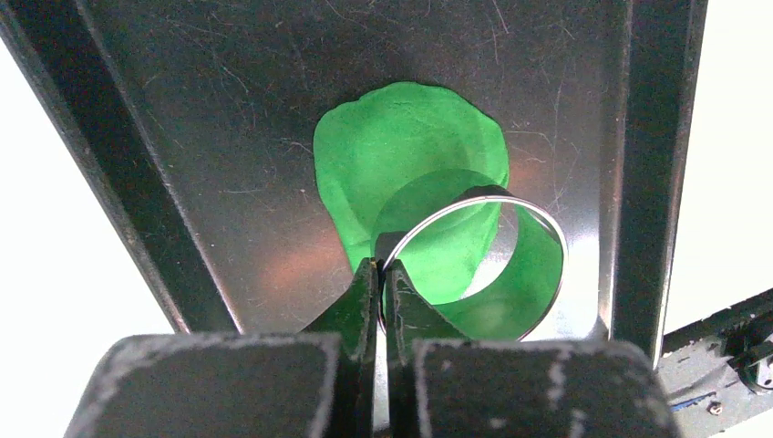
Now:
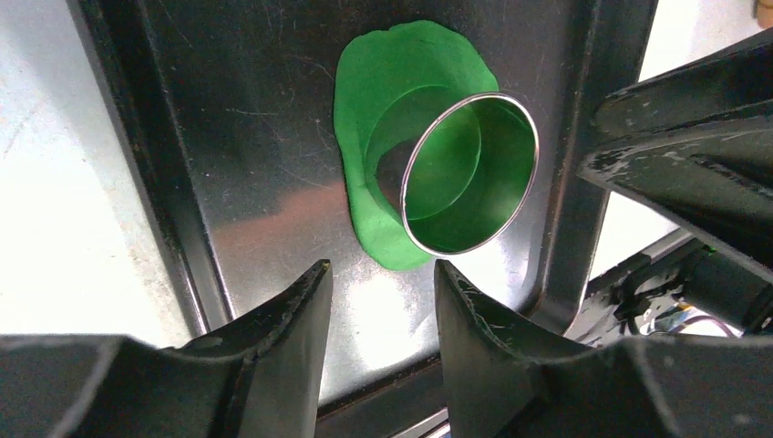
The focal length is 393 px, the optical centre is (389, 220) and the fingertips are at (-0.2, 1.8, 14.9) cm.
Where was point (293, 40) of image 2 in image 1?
[267, 125]
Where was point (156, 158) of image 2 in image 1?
[155, 248]
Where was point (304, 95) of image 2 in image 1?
[286, 170]
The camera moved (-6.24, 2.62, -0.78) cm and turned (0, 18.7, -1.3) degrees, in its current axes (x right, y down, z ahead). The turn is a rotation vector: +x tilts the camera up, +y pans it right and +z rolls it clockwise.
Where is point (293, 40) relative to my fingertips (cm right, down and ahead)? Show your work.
In image 1: (267, 125)
Lens distortion: small
Corrected for the turn = (267, 125) rotated by (0, -18.7, 1.3) degrees = (107, 103)
Disparity in x = 107 - 293 = -186 px
Pixels from centre = 107 - 389 = -282 px
Depth = (focal length * move right - pixels from centre * move ahead) / disparity = (393 * (-6.24) - (-282) * (-0.78)) / (-186) = (-2452.32 - 219.96) / (-186) = -2672.28 / (-186) = 14.4 cm
Right of the camera = (x - centre x) * depth / focal length = (293 - 389) * 14.4 / 393 = -3.5 cm
Down from the camera = (y - centre y) * depth / focal length = (40 - 220) * 14.4 / 393 = -6.6 cm
Offset = (right, down, depth) - fingertips = (-3.5, -6.6, 14.4) - (-0.2, 1.8, 14.9) = (-3.3, -8.4, -0.5) cm
Would closing now pinch that exact spot? no
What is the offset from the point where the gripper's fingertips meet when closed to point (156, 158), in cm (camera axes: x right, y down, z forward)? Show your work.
In image 1: (155, 248)
Lens distortion: small
Corrected for the turn = (155, 248) rotated by (0, -18.7, 1.3) degrees = (-72, 248)
Disparity in x = -72 - 156 = -228 px
Pixels from centre = -72 - 389 = -461 px
Depth = (focal length * move right - pixels from centre * move ahead) / disparity = (393 * (-6.24) - (-461) * (-0.78)) / (-228) = (-2452.32 - 359.58) / (-228) = -2811.9 / (-228) = 12.3 cm
Right of the camera = (x - centre x) * depth / focal length = (156 - 389) * 12.3 / 393 = -7.3 cm
Down from the camera = (y - centre y) * depth / focal length = (158 - 220) * 12.3 / 393 = -1.9 cm
Offset = (right, down, depth) - fingertips = (-7.3, -1.9, 12.3) - (-0.2, 1.8, 14.9) = (-7.1, -3.7, -2.6) cm
Would closing now pinch that exact spot? no
